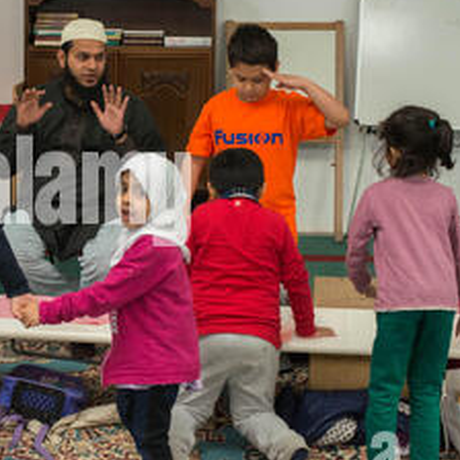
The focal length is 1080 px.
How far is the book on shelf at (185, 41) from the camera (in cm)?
643.8
